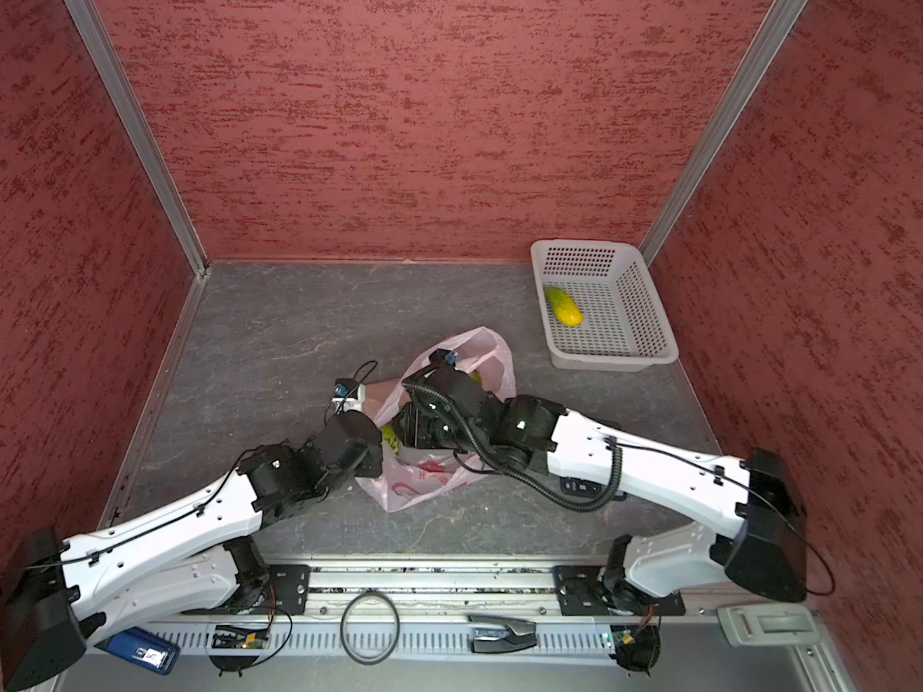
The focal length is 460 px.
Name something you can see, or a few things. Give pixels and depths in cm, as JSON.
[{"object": "grey plastic holder", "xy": [743, 624], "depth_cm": 69.7}, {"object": "aluminium front rail", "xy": [392, 606], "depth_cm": 73.1}, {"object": "black cable loop", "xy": [357, 596], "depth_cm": 73.6}, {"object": "black stapler", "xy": [490, 634], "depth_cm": 69.7}]
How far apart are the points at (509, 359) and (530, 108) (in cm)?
51.7
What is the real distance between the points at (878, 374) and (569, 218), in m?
0.653
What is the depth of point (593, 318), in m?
1.122
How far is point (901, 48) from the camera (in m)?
0.629
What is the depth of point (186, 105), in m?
0.936
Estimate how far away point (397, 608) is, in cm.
74.2
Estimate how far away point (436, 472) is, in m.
0.843
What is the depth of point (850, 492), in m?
0.690
